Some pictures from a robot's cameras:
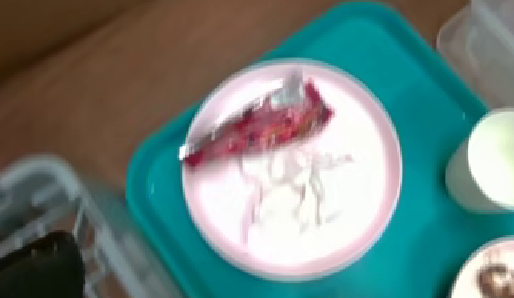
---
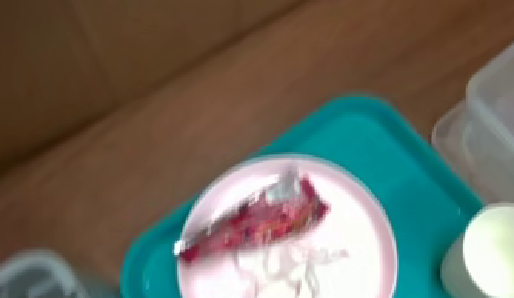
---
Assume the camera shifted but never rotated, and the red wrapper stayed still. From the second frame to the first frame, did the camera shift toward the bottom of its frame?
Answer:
yes
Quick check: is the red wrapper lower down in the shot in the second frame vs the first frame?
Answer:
yes
